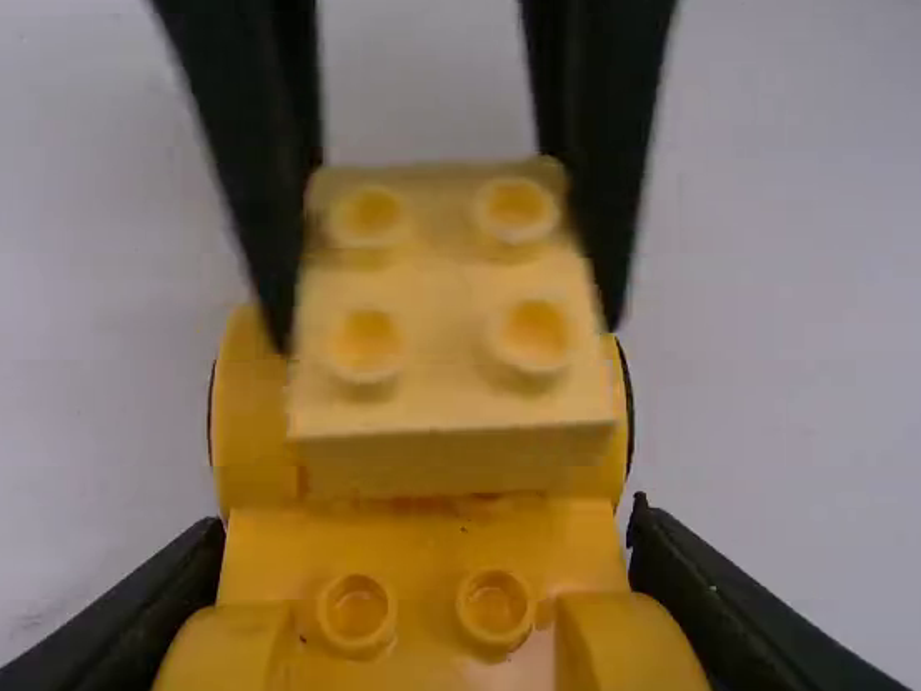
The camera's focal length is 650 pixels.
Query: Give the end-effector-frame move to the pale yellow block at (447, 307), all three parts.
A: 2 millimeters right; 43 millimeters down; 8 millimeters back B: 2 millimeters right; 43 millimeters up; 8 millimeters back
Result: B: 2 millimeters right; 43 millimeters up; 8 millimeters back
